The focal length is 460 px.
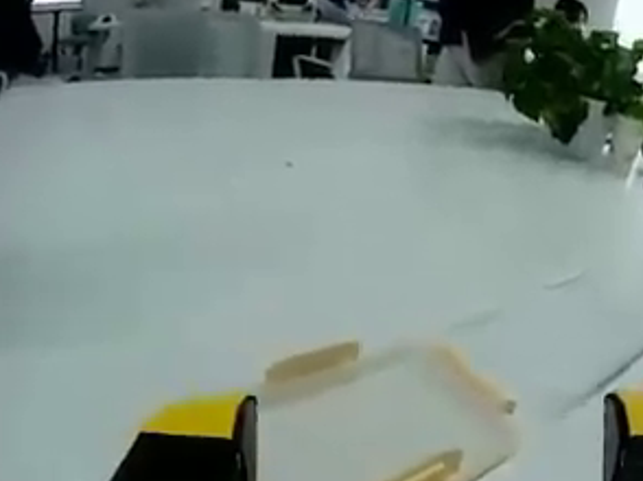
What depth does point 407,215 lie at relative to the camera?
502 millimetres

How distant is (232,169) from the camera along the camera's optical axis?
0.571 meters

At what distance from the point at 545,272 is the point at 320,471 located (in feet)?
0.999

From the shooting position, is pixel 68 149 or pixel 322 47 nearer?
pixel 68 149

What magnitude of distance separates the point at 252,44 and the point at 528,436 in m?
1.463

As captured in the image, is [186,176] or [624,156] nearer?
[186,176]

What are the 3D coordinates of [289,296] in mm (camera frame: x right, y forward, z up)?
(-26, 358, -43)

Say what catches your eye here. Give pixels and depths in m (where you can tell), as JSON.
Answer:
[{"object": "clear plastic food container", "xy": [375, 436]}, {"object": "potted green plant", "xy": [587, 79], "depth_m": 0.692}, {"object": "white table", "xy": [204, 221], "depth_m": 0.448}]

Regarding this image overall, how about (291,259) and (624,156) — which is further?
(624,156)

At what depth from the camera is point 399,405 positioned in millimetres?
267

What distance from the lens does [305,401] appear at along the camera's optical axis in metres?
0.266

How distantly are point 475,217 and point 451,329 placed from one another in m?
0.218

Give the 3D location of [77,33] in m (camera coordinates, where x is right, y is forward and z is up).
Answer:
(-2.078, 3.089, 1.501)

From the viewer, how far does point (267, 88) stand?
1.031 m

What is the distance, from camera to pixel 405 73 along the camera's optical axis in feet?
9.388

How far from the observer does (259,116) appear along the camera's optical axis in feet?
2.651

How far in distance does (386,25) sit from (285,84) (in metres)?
1.966

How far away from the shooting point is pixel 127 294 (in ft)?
1.101
